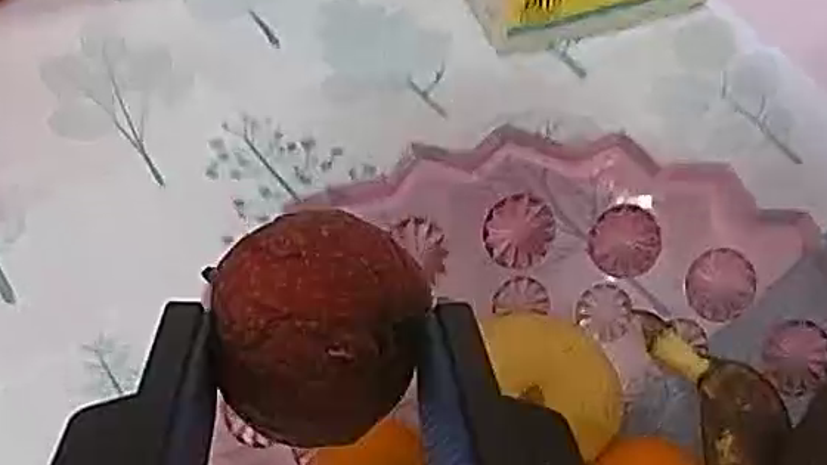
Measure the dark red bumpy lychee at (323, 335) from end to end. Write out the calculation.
Actual span ~ 3.3 cm
Endpoints: (308, 208), (338, 447)
Span in pixels = sqrt((338 - 308)**2 + (447 - 208)**2) = 241 px
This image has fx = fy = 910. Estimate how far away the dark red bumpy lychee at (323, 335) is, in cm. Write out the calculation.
Distance = focal length * actual span / span in pixels = 910 * 3.3 / 241 = 12.5 cm
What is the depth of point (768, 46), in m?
0.46
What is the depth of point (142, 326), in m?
0.38
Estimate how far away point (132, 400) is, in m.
0.10
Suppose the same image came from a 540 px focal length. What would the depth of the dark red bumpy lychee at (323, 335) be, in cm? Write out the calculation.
Distance = focal length * actual span / span in pixels = 540 * 3.3 / 241 = 7.4 cm
